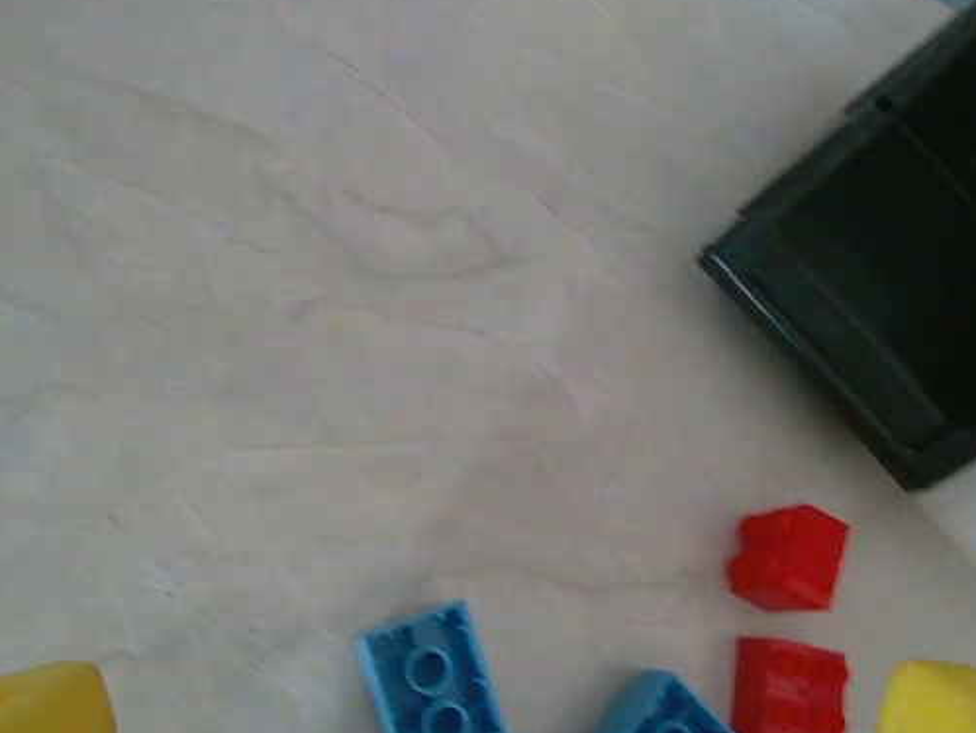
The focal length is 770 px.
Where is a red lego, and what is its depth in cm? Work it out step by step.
Location: (788, 722)
Endpoints: (734, 708), (843, 717)
Span in pixels = sqrt((843 - 734)^2 + (717 - 708)^2) = 109 px
True span: about 3.6 cm
Distance = focal length * true span / span in pixels = 770 * 3.6 / 109 = 25.4 cm
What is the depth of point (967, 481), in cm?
28.1
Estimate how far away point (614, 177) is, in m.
0.313
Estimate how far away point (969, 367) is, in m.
0.305
